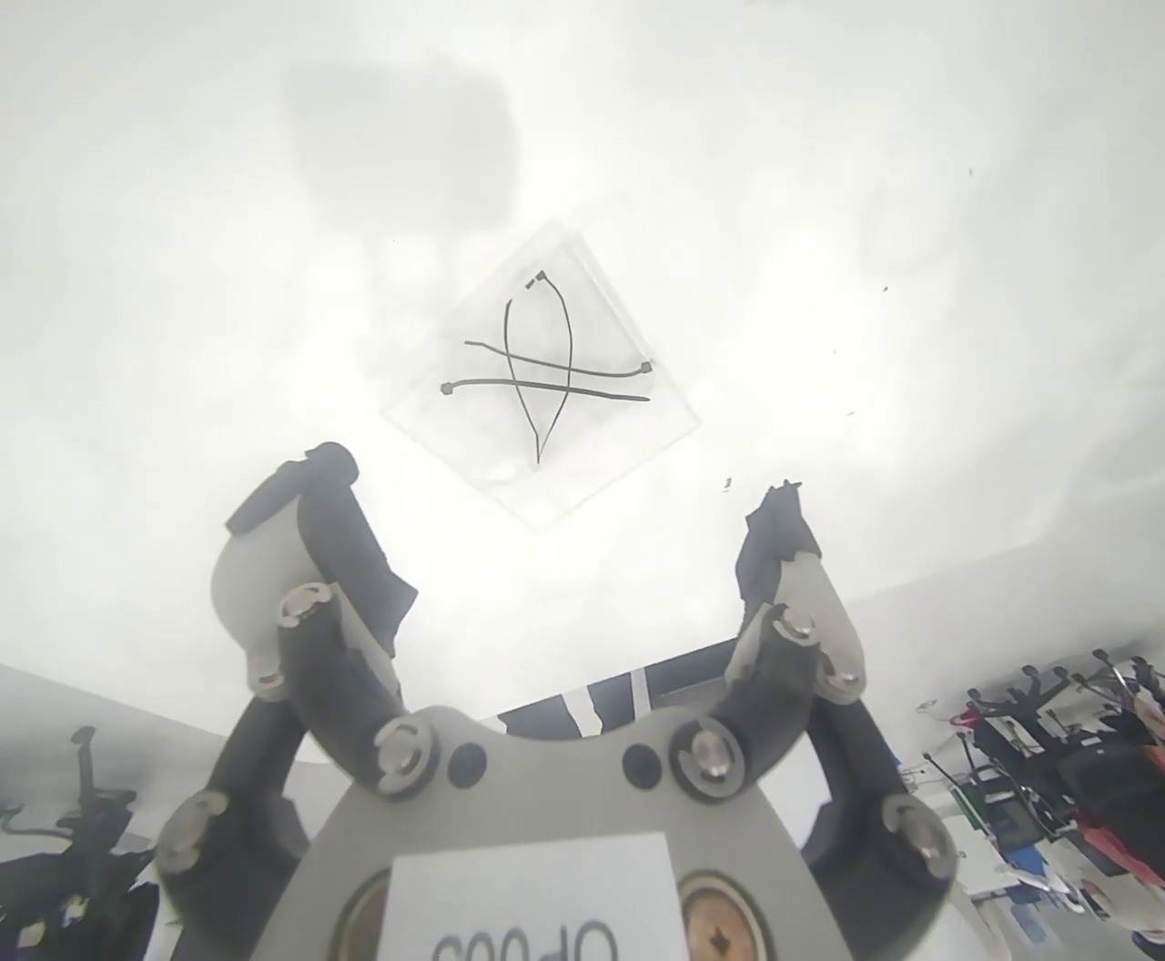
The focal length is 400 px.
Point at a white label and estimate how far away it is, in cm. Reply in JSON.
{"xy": [592, 899], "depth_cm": 4.7}
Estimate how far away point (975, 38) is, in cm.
14.0
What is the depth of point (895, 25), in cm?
13.5
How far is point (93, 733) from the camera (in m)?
1.578
